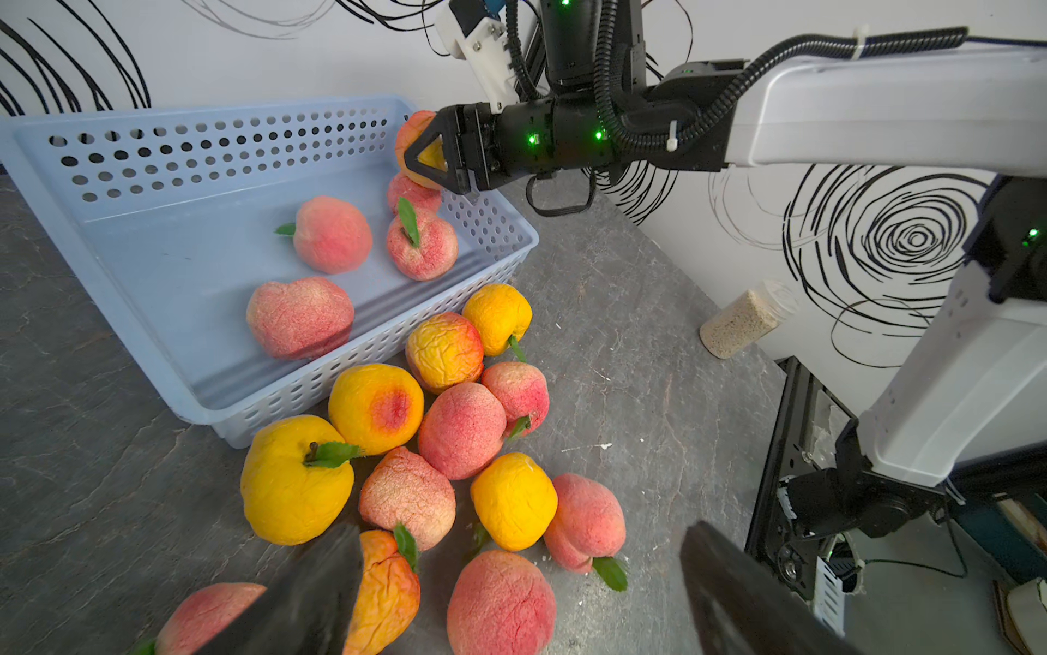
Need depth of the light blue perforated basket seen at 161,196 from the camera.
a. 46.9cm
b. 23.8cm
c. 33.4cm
c.
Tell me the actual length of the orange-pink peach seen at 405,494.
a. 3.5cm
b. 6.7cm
b.
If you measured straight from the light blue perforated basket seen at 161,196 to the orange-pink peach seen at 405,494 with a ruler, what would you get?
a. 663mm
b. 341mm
b.
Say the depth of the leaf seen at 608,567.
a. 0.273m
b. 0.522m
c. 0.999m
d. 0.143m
a.
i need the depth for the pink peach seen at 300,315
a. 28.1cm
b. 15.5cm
a.
